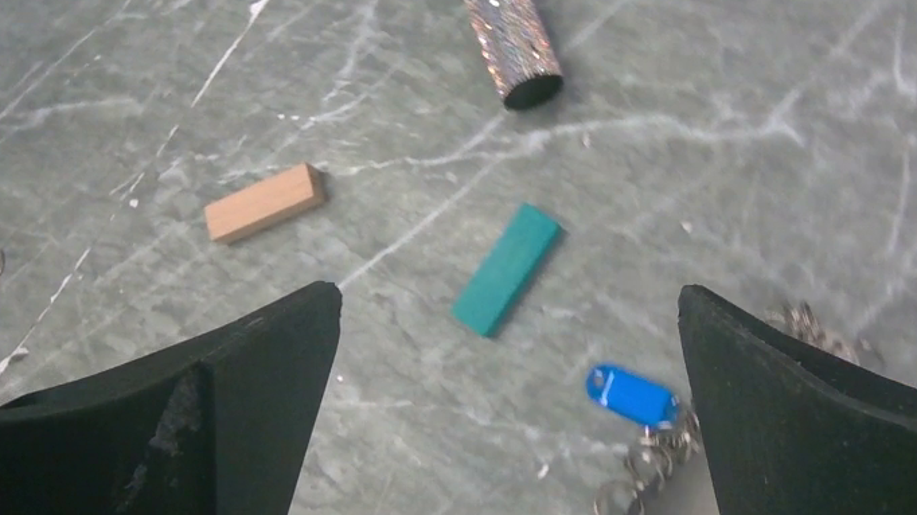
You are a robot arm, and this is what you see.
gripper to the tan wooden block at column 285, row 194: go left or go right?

left

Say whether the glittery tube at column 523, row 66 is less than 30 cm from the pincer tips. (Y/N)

Y.

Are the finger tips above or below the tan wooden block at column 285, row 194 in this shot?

Below.

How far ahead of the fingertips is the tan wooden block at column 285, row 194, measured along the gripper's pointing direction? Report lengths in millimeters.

165

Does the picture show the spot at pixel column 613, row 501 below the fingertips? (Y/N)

Y.

